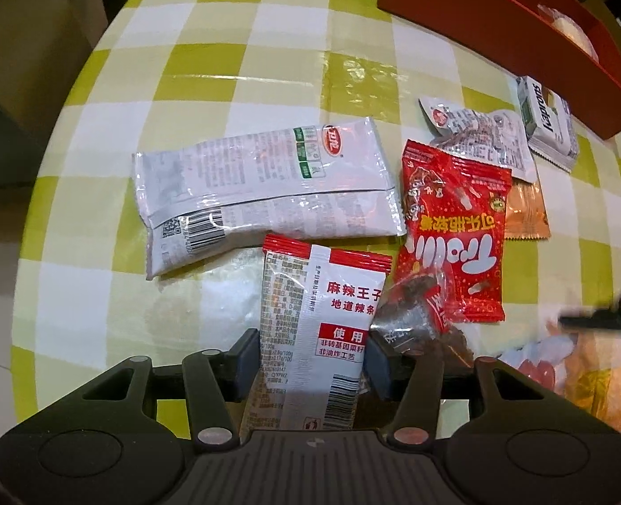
far object the red box seen at (x=515, y=35) vs the white spicy-strip packet seen at (x=316, y=338) = The red box.
range to the checked tabletop seen at (x=209, y=63) = 0.19 meters.
pixel (x=404, y=144) camera range = 0.20 meters.
pixel (x=570, y=275) distance from viewpoint = 0.20 meters.
camera proximity pixel (x=96, y=313) vs pixel (x=511, y=272) = Pixel (x=96, y=313).
camera range to pixel (x=94, y=279) = 0.16 meters.
distance between pixel (x=511, y=272) and the white spicy-strip packet seen at (x=316, y=338) = 0.14 meters.
